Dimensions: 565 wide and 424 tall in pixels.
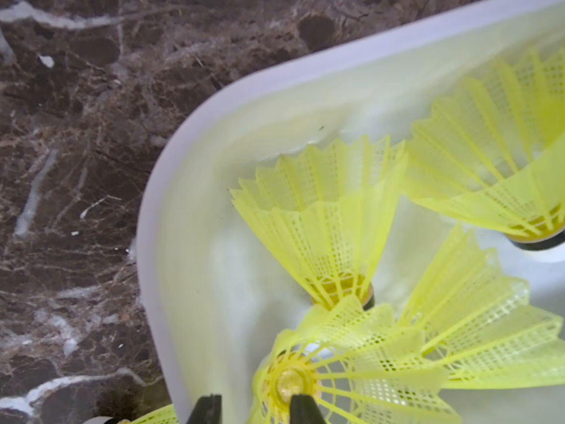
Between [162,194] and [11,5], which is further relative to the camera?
[11,5]

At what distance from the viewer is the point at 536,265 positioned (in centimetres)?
16.8

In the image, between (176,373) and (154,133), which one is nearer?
(176,373)

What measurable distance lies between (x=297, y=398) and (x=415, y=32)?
0.097 m

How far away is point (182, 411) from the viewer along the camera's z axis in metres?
0.092

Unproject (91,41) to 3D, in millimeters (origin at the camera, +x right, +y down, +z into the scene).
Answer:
(-85, -71, 143)

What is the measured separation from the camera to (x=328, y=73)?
90mm

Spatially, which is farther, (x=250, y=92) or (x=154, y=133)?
(x=154, y=133)

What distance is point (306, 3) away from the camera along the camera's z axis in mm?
151

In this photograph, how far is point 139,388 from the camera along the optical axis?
0.156 meters

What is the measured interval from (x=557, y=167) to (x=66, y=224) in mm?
197

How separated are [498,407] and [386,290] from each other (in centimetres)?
7.3

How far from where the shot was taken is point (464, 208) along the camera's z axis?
0.127 meters

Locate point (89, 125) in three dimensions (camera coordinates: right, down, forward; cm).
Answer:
(-8.9, -3.7, 14.5)

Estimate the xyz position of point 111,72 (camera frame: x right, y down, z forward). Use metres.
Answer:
(-0.077, -0.059, 0.145)

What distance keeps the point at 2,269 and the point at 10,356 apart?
41 millimetres

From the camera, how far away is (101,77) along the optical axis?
14.4cm

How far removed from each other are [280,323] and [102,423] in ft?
0.305

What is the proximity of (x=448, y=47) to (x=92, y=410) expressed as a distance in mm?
204

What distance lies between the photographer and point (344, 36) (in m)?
0.154

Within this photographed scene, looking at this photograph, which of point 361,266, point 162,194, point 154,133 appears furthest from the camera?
point 154,133

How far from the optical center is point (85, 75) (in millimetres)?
143

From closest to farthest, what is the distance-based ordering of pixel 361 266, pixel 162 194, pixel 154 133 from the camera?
1. pixel 162 194
2. pixel 361 266
3. pixel 154 133
